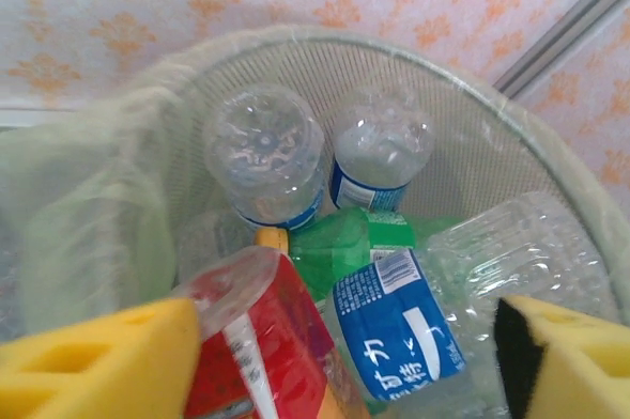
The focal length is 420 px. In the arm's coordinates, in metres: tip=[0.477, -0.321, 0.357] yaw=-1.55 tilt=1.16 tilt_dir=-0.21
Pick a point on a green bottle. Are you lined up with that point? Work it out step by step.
Green bottle: pixel (326, 250)
Spot straight below the gripper: (259, 370)
Error right in the image: about 0.052 m
Error up in the image: about 0.081 m
Image right, in the arm's axes = (cos(yaw), sin(yaw)) = (cos(-1.55), sin(-1.55)) = (0.021, -1.000)
Image up, in the arm's axes = (-sin(yaw), cos(yaw)) = (1.000, 0.021)
Move = error right * image right + error up * image up = 0.052 * (0.021, -1.000) + 0.081 * (1.000, 0.021) = (0.082, -0.050) m
Target = tip + move = (0.477, -0.321) + (0.082, -0.050) = (0.559, -0.371) m
Length of the move = sqrt(0.082^2 + (-0.050)^2) = 0.096 m
Lined up (within 0.02 m)? 0.096 >= 0.02, so no
